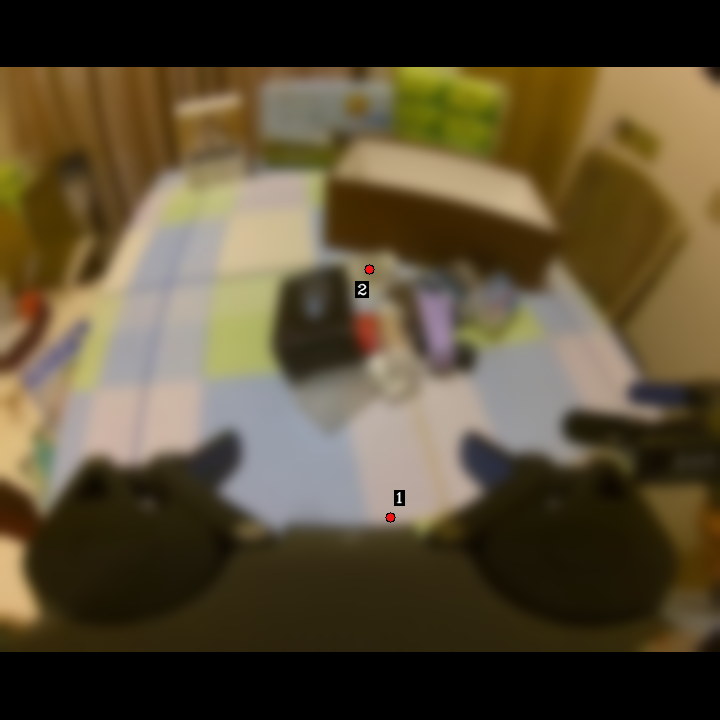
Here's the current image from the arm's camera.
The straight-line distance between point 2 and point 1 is 11.6 inches.
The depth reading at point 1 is 10.5 inches.
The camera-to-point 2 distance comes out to 16.7 inches.
